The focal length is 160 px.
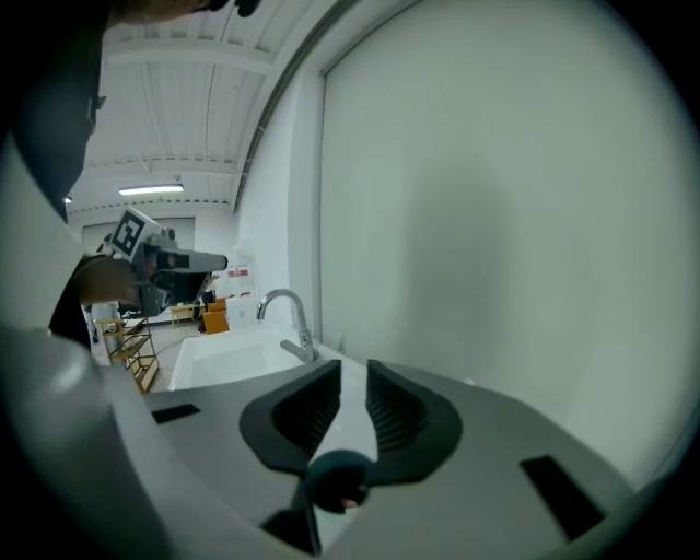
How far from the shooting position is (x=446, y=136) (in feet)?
1.087

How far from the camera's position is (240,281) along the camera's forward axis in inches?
56.63

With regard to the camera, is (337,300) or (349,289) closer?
(349,289)

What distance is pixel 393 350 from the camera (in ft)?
1.705

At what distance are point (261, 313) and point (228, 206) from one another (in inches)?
189.85

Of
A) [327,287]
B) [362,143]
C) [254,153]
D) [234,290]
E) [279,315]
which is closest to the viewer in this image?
[362,143]

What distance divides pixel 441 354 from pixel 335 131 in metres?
1.066

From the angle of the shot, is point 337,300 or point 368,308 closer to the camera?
point 368,308

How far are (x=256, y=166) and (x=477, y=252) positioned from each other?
2.204 metres

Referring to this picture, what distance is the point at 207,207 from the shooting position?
3241 mm

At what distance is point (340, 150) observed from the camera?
66.4cm

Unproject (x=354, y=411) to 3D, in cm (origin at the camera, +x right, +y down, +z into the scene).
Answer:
(0.7, 29.2, 30.2)

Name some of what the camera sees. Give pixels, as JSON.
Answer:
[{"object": "cup", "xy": [337, 479]}]

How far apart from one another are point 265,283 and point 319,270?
58.3cm

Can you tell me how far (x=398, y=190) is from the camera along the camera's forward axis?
0.471 meters

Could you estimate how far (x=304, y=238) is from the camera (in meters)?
0.783

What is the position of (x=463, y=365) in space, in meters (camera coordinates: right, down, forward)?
(0.288, 0.227, 0.350)

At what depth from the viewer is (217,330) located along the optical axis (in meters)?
2.050
